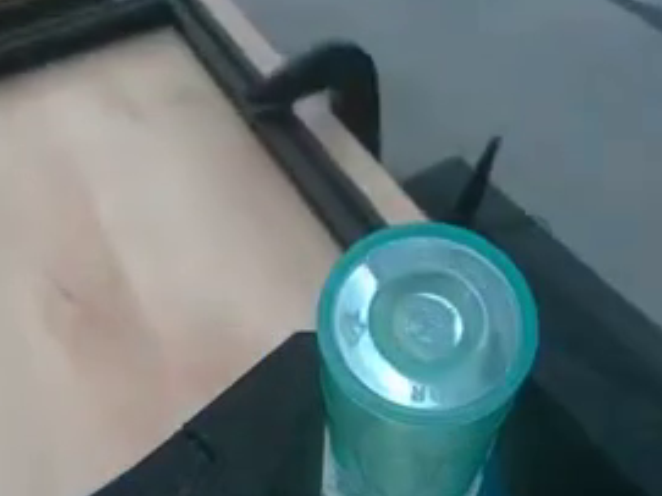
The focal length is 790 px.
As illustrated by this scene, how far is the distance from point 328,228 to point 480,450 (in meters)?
0.30

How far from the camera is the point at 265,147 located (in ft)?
1.43

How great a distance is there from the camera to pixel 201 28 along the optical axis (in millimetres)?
497

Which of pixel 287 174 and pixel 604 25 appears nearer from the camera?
pixel 287 174

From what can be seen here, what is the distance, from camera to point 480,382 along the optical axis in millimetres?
80

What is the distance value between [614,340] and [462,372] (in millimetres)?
720

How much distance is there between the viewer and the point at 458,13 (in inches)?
79.87

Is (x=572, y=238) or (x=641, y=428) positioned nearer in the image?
(x=641, y=428)

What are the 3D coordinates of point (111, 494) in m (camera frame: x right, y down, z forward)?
(-0.017, 0.019, 0.063)

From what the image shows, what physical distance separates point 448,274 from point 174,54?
17.76 inches

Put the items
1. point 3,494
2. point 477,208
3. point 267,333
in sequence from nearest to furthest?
point 3,494 → point 267,333 → point 477,208

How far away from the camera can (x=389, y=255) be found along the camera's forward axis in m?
0.09

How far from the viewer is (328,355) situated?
0.267 feet

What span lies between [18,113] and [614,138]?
143.4 centimetres

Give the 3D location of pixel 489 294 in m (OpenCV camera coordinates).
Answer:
(0.017, 0.005, 0.085)

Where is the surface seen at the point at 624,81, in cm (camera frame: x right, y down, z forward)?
(66.9, -37.9, 179.5)

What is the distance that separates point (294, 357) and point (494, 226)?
79.2cm

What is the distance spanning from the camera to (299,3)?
6.907 feet

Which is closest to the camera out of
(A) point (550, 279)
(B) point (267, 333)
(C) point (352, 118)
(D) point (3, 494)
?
(D) point (3, 494)

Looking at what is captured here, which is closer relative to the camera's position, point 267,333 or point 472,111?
point 267,333

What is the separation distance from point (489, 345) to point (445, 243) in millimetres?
13

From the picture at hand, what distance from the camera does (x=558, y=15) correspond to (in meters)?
1.99

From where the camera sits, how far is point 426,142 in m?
1.69
